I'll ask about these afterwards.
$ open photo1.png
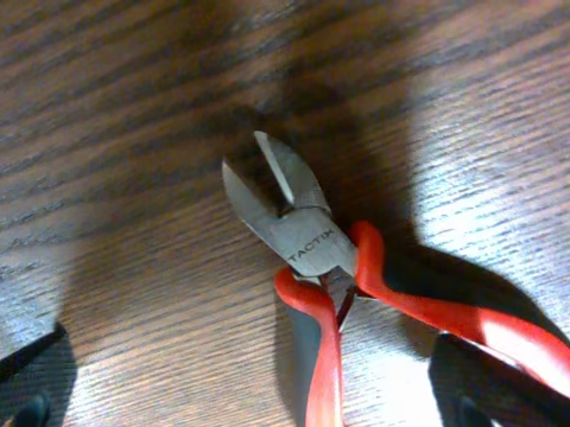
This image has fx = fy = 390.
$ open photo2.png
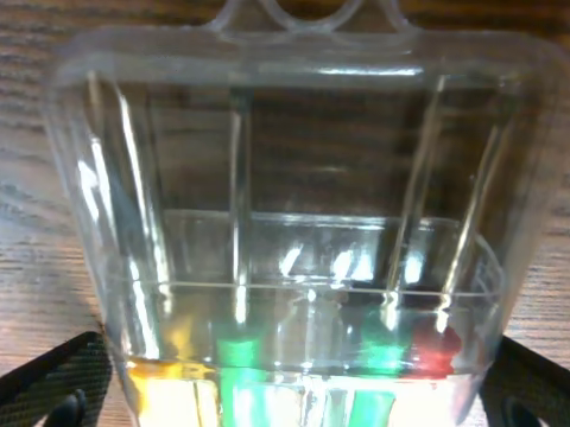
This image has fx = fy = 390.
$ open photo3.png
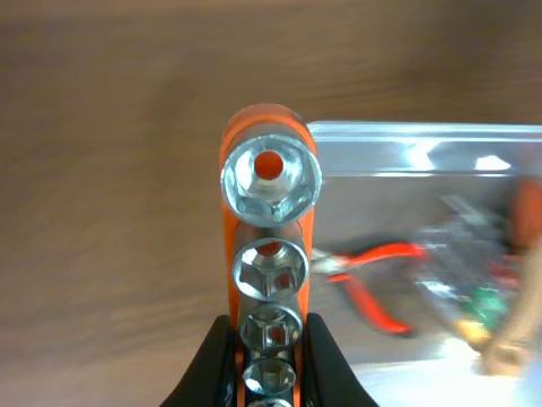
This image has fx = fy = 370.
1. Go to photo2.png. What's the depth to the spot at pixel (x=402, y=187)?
Looks like 7.5 cm.
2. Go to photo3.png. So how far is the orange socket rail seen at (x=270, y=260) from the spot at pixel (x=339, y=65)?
Close to 29.2 cm.
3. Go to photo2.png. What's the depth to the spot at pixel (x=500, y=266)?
Close to 8.2 cm.
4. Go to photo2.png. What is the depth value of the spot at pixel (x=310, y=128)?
Depth: 7.0 cm.
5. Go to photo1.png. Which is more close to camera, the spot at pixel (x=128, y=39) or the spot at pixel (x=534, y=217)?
The spot at pixel (x=128, y=39), I think.
